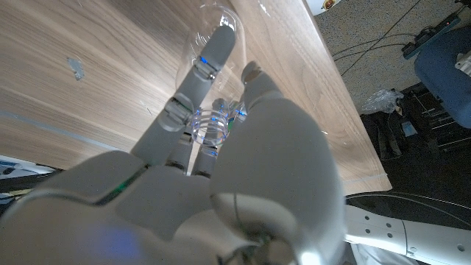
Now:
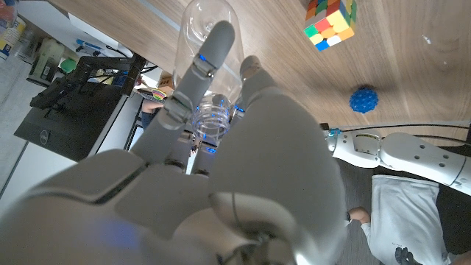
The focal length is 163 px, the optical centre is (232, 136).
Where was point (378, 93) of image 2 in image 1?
hidden
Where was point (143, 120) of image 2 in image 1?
hidden
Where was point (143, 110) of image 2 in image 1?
hidden
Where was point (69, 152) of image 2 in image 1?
out of view
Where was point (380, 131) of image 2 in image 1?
hidden
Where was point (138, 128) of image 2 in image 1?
hidden
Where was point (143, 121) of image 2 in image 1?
hidden
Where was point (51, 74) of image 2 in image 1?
out of view
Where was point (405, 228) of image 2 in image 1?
out of view
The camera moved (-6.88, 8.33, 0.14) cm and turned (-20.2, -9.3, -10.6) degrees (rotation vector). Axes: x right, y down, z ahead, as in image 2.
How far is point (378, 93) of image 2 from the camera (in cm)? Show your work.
In image 1: hidden, so can't triangulate
Depth by eye ≈ 44.7 cm
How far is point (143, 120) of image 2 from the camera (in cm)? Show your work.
In image 1: hidden, so can't triangulate
Depth by eye ≈ 167.8 cm
